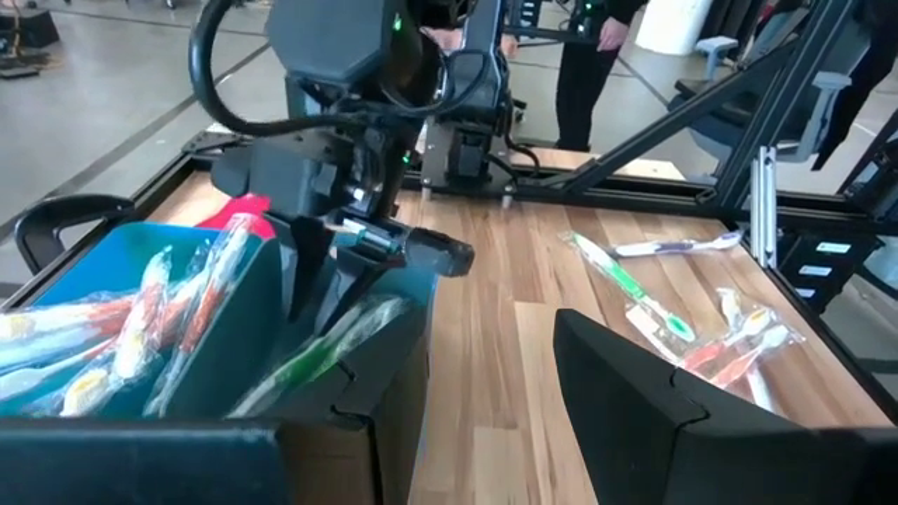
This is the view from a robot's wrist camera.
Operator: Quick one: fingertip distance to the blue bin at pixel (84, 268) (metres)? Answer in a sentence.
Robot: The blue bin at pixel (84, 268) sits 0.379m from the gripper's fingertips.
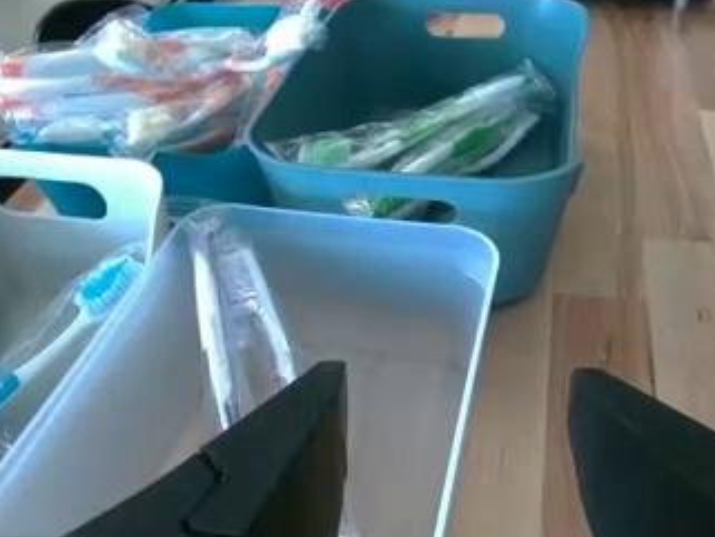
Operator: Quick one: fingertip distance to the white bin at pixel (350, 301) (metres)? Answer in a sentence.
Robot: The white bin at pixel (350, 301) sits 0.201m from the gripper's fingertips.
